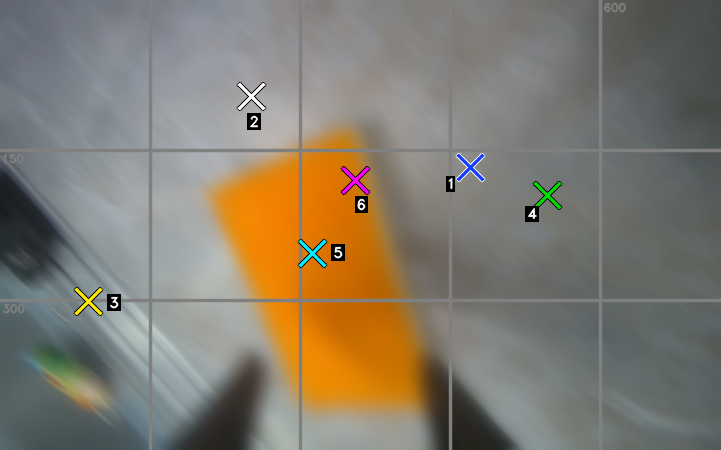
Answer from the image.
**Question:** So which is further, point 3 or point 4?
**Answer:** point 3

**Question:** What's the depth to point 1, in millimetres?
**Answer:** 95 mm

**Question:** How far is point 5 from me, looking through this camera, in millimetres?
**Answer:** 105 mm

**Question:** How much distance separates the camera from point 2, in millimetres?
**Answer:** 114 mm

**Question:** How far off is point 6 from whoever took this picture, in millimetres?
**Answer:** 93 mm

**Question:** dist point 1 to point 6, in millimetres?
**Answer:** 44 mm

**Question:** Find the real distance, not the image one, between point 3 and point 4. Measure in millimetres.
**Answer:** 312 mm

